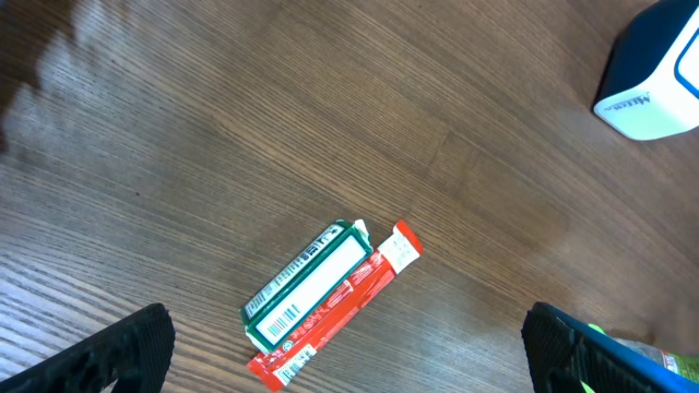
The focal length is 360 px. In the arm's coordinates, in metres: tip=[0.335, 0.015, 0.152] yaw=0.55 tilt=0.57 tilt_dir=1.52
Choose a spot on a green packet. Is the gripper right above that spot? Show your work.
Green packet: at (285, 301)
Going straight down, the gripper lands at: (268, 245)
Gap right in the image ≈ 0.007 m
Gap up in the image ≈ -0.031 m
Image right, in the arm's axes = (cos(yaw), sin(yaw)) = (cos(0.55), sin(0.55)) = (0.853, 0.523)
Image up, in the arm's axes = (-sin(yaw), cos(yaw)) = (-0.523, 0.853)
Move = gap right * image right + gap up * image up = 0.007 * (0.853, 0.523) + (-0.031) * (-0.523, 0.853) = (0.022, -0.023) m
Target = tip + move = (0.335, 0.015) + (0.022, -0.023) = (0.357, -0.008) m
Length of the move = sqrt(0.022^2 + (-0.023)^2) = 0.032 m
Lined up (within 0.02 m)? 0.032 >= 0.02, so no
